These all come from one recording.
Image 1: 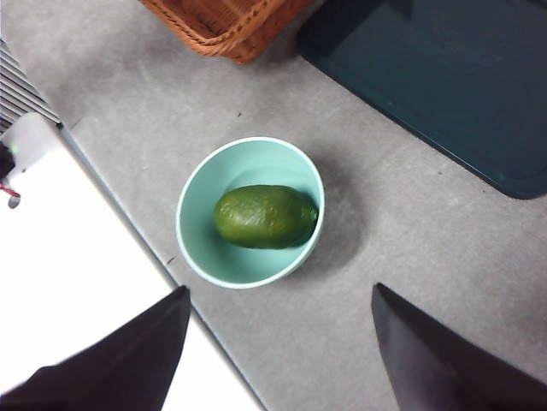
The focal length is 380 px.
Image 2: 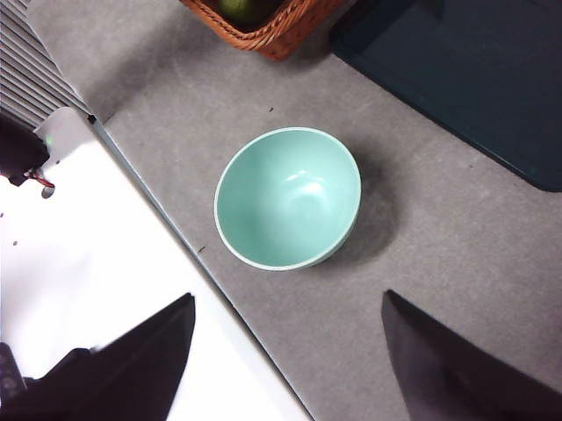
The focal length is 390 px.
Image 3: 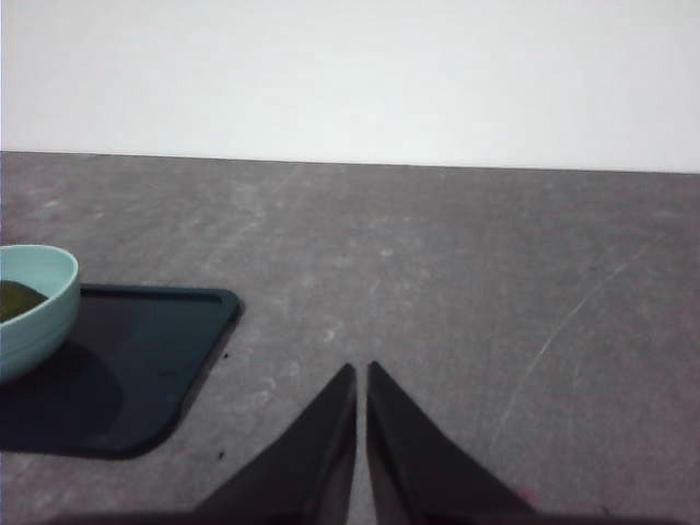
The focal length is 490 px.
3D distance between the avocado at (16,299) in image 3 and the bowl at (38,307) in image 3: 4.1 centimeters
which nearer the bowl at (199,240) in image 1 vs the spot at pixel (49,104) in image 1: The bowl at (199,240) in image 1
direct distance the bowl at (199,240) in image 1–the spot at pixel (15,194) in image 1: 28.1 centimeters
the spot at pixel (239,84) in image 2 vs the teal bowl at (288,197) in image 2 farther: The spot at pixel (239,84) in image 2
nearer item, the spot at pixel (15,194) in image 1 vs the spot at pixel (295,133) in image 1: The spot at pixel (295,133) in image 1
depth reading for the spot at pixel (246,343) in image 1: 31.8 centimeters
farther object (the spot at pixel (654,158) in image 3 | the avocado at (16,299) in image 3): The spot at pixel (654,158) in image 3
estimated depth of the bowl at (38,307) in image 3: 28.6 centimeters
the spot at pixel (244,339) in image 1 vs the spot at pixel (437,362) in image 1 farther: The spot at pixel (244,339) in image 1
